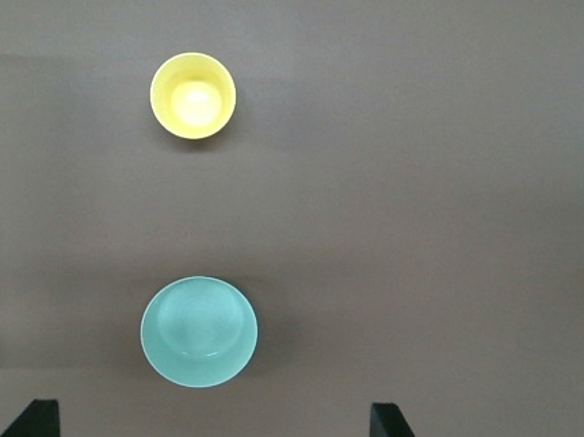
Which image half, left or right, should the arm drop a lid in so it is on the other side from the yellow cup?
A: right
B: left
A: right
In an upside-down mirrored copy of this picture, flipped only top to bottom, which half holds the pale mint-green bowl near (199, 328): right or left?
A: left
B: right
A: left
